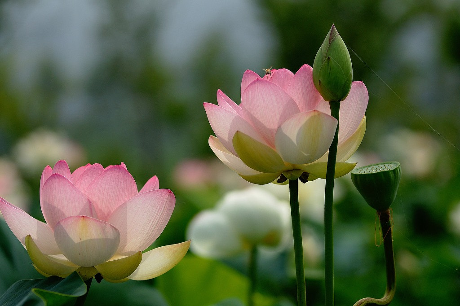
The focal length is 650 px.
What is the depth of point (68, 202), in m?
0.857
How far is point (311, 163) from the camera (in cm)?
89.0
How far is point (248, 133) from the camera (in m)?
0.886
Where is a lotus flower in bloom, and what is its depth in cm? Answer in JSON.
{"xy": [284, 127], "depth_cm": 84.7}
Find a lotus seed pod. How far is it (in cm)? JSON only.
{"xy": [378, 183], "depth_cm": 83.7}
